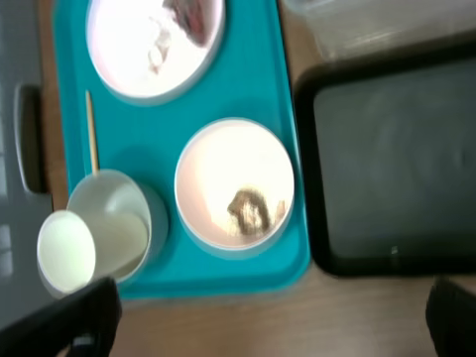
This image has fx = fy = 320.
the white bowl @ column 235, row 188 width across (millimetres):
120
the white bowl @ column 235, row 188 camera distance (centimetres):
32.7
